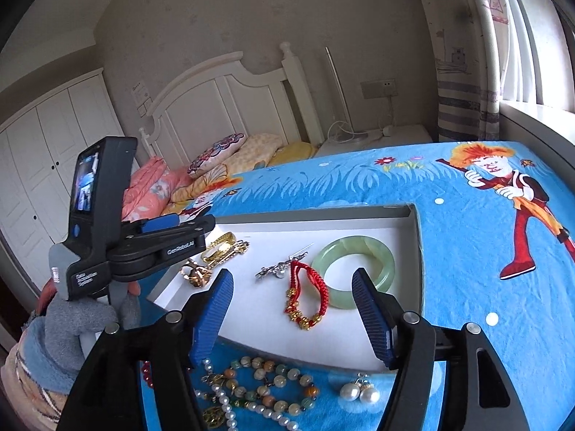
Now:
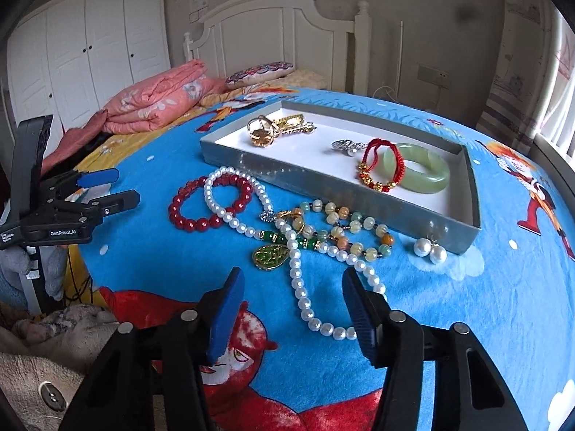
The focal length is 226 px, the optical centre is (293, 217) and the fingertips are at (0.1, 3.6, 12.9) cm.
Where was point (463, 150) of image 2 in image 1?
[412, 210]
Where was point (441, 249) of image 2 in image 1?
[372, 391]
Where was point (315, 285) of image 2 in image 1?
out of view
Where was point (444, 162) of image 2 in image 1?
[387, 244]
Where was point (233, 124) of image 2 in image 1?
[170, 272]
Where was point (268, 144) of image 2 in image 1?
[206, 283]
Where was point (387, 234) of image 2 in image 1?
[311, 385]
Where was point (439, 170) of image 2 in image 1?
[382, 259]
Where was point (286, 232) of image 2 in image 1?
[220, 397]
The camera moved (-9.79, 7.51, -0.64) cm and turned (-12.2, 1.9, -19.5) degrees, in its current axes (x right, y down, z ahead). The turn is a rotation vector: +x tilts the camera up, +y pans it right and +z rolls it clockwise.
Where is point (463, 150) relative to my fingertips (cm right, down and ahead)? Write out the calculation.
Same point in image 1: (412, 210)
Lens distortion: too large to triangulate
Depth by eye ≈ 21.7 cm
Right of the camera ≈ 21.6 cm
Down from the camera ≈ -8.6 cm
Offset = (right, down, depth) − fingertips = (21.6, -8.6, 21.7) − (0.1, 3.6, 12.9) = (21.5, -12.2, 8.8) cm
If I closed now, would that point be between the fingertips? no
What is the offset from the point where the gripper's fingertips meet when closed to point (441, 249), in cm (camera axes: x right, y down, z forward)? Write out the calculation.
Same point in image 1: (372, 391)
Lens distortion: too large to triangulate
Depth by eye ≈ 13.7 cm
Right of the camera ≈ 10.7 cm
Down from the camera ≈ 2.3 cm
Offset = (right, down, depth) − fingertips = (10.7, 2.3, 13.7) − (0.1, 3.6, 12.9) = (10.6, -1.3, 0.8) cm
If I closed now, would that point be between the fingertips? no
